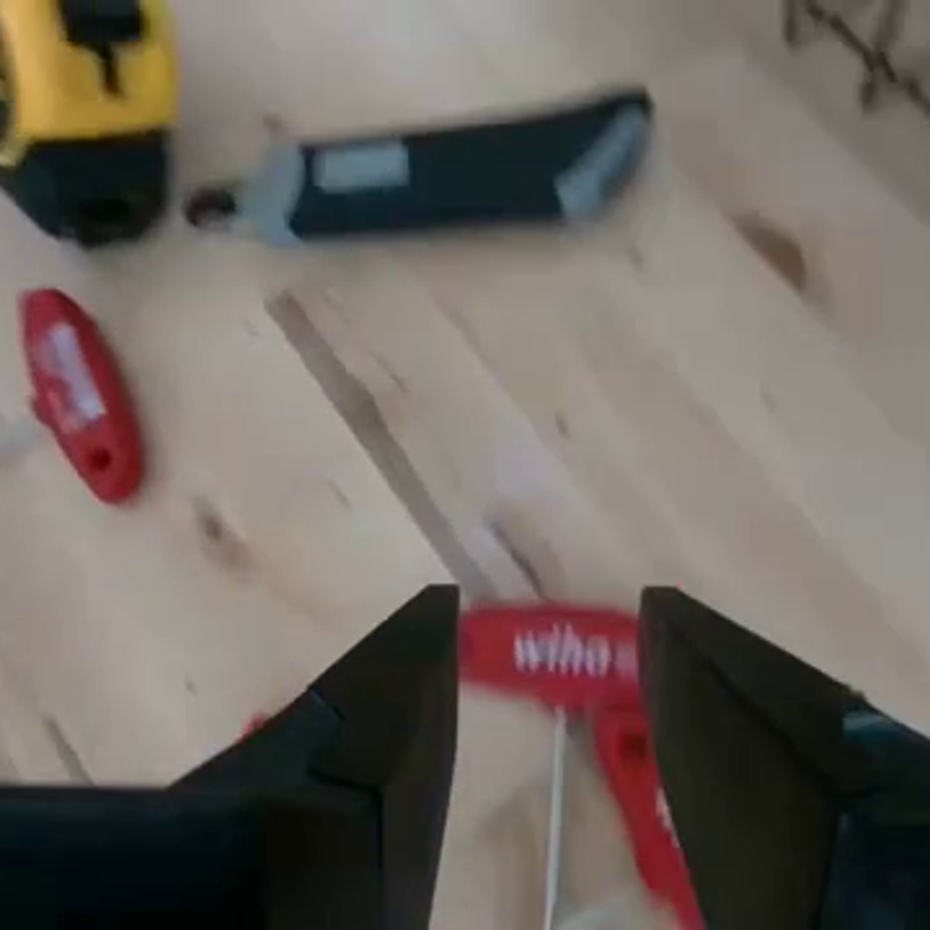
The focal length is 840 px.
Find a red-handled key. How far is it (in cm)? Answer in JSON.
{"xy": [548, 654], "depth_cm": 21.4}
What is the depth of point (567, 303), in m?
0.256
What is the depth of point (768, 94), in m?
0.268
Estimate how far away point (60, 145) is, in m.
0.238
